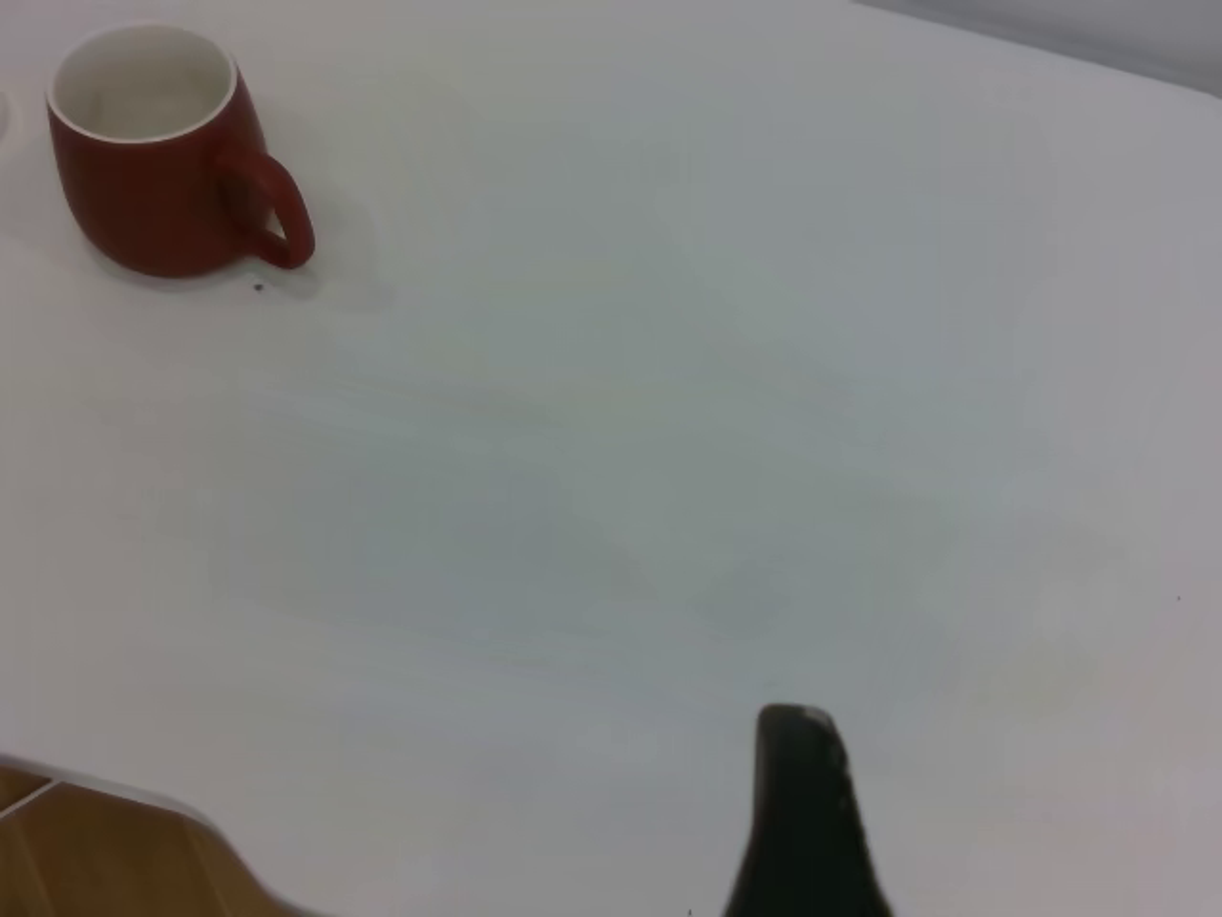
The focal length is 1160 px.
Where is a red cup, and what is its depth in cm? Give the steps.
Location: (142, 161)
Opposite edges: (71, 212), (258, 121)
Span in the image = √((258 − 71)² + (212 − 121)²) = 208 px
Actual span ≈ 9.5 cm
Depth = focal length × actual span ÷ span in the image = 1160 × 9.5 ÷ 208 = 53.0 cm
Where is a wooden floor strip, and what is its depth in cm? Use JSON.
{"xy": [98, 858], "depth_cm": 118.8}
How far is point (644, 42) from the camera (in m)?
0.69
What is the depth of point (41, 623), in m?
0.47
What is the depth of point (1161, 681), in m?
0.51
